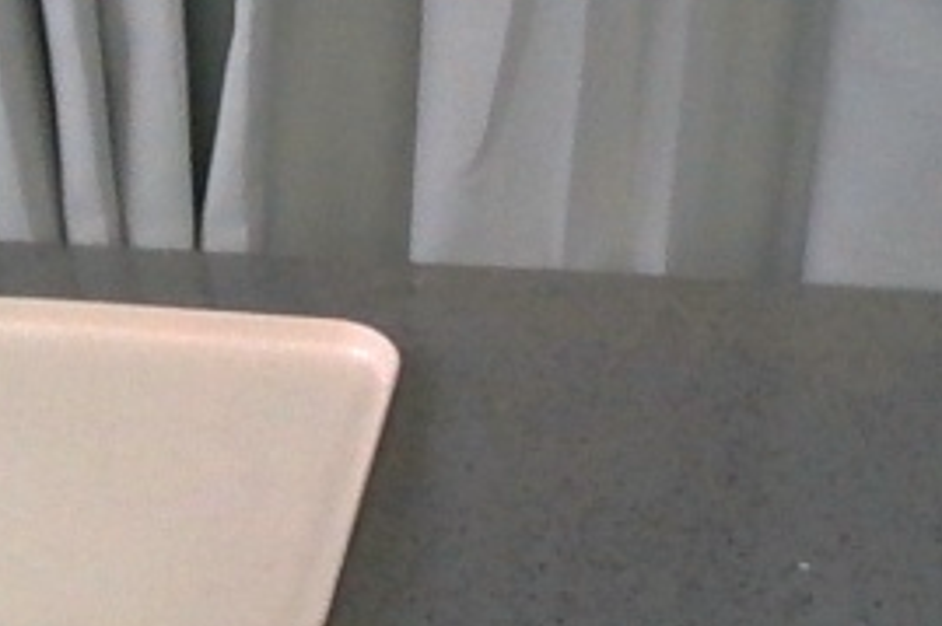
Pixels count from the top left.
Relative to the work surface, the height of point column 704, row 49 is 11.4cm.
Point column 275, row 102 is 7.7cm above the work surface.
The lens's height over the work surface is 31.2cm.
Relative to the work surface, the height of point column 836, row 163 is 6.4cm.
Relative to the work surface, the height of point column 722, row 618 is 0.0cm.
